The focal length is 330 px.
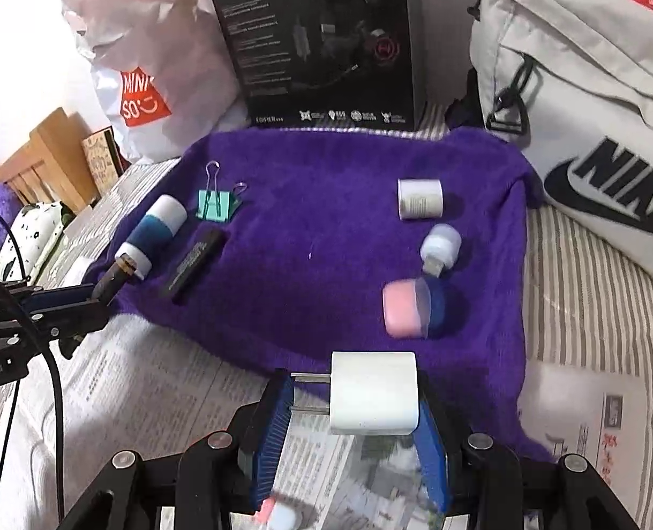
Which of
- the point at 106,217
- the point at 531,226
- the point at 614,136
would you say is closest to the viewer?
the point at 614,136

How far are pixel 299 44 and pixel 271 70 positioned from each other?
4.9cm

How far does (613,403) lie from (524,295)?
9.4 centimetres

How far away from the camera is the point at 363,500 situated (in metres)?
0.136

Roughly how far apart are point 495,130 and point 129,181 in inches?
18.49

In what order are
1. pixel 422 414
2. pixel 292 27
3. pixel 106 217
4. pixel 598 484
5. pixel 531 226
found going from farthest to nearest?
1. pixel 106 217
2. pixel 292 27
3. pixel 531 226
4. pixel 422 414
5. pixel 598 484

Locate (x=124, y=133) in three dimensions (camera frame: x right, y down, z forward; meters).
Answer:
(-0.292, -0.195, 0.382)

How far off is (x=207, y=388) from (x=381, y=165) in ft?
0.728

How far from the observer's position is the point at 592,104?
5.82 inches

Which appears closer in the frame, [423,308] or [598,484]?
[598,484]

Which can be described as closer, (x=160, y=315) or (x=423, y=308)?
(x=423, y=308)

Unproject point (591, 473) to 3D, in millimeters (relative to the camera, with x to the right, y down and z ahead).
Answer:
(62, 48, 46)

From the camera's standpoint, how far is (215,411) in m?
0.183

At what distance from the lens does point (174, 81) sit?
30.6 centimetres

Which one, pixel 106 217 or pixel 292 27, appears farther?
pixel 106 217

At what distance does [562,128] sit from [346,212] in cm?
17.9

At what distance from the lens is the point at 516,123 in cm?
20.0

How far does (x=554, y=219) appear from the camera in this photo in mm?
223

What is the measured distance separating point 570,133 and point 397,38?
0.181m

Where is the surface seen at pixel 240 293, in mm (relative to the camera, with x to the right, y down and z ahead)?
(-62, 19, 231)

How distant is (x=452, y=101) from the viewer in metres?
0.365

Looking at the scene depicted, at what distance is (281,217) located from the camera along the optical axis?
10.76 inches

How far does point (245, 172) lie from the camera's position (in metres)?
0.329
